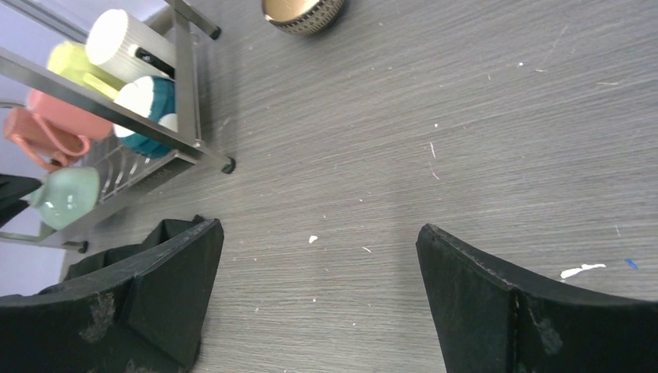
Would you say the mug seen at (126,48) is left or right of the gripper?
Left.

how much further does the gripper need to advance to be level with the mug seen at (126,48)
344 mm.

